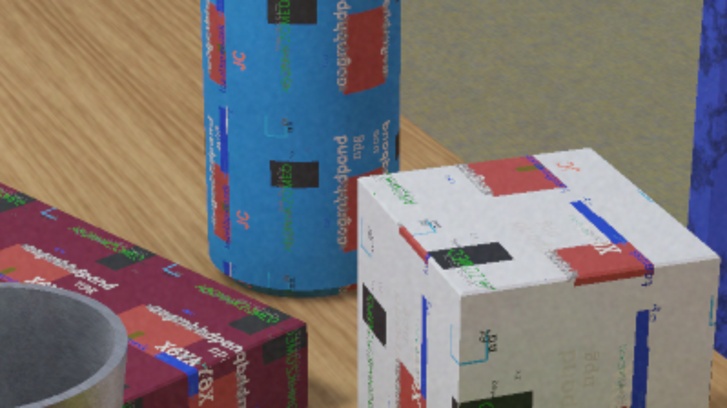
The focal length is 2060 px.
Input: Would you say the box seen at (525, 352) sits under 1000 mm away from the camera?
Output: yep
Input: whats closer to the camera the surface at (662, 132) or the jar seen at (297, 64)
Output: the jar seen at (297, 64)
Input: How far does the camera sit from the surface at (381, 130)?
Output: 738 mm
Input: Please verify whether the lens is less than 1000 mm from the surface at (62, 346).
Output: yep
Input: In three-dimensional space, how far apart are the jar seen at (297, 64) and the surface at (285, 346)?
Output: 108 mm
